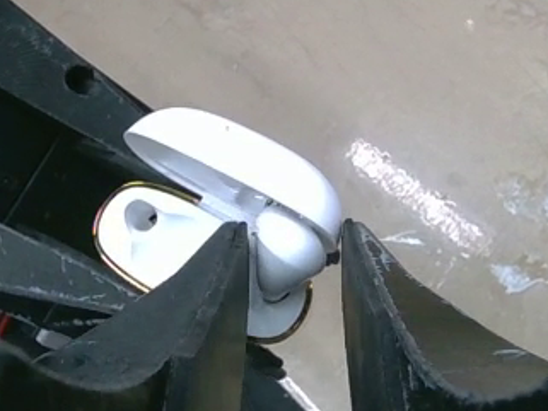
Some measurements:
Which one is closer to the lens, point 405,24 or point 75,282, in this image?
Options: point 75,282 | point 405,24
point 75,282
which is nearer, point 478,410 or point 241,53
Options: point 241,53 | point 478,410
point 478,410
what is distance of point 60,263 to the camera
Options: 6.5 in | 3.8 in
6.5 in
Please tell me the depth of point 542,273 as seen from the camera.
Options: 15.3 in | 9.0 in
15.3 in
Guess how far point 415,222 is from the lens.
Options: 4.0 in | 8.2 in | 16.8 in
16.8 in
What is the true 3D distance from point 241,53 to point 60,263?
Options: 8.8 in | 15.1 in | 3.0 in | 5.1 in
15.1 in
